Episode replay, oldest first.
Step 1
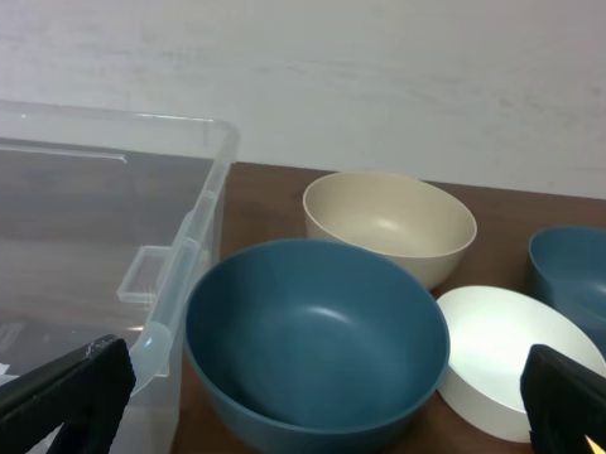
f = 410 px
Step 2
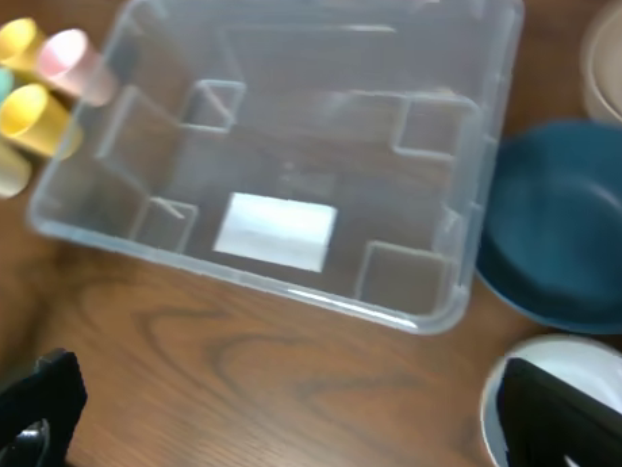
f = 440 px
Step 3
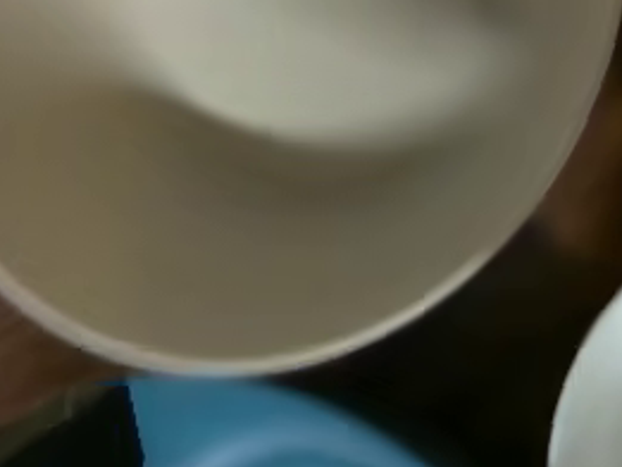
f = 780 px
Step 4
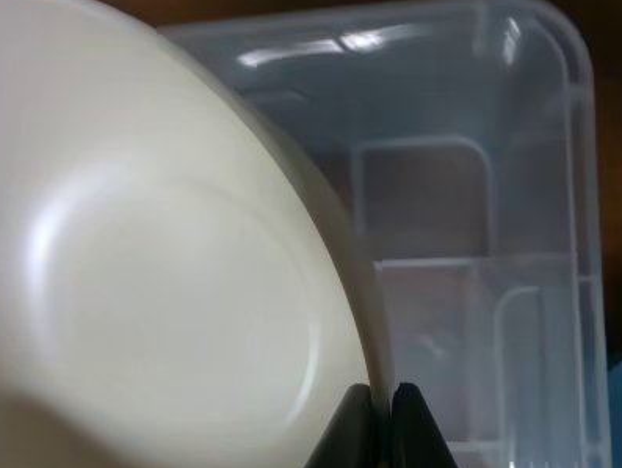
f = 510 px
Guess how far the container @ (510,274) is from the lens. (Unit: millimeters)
266mm

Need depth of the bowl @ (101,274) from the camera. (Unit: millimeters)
154mm

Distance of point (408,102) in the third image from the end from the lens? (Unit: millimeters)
464mm

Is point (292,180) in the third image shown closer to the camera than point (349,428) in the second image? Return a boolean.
true

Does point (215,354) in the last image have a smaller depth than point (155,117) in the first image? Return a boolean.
true

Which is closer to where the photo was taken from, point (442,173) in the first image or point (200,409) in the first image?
point (200,409) in the first image

